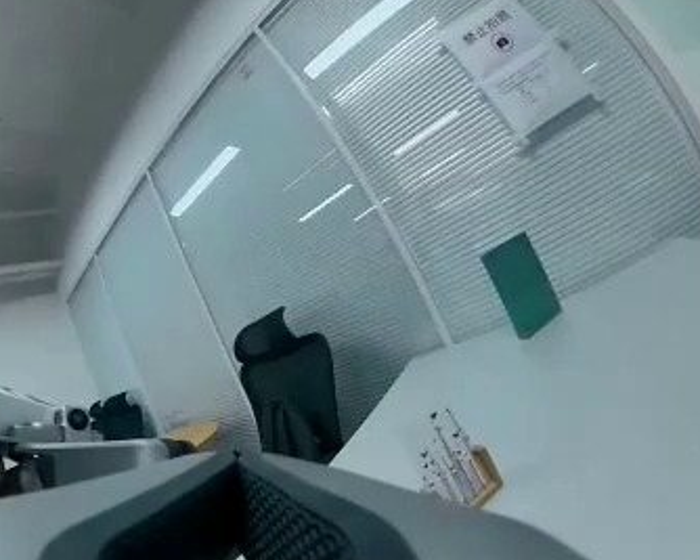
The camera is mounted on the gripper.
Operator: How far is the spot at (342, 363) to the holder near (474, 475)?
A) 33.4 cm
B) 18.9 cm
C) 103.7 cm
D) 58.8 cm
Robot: C) 103.7 cm
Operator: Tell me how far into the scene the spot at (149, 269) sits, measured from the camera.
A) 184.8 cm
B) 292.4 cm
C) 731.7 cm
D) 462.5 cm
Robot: A) 184.8 cm
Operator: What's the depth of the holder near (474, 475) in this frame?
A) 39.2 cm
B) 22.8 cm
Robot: A) 39.2 cm
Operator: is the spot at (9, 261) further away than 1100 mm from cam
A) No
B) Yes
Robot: B) Yes
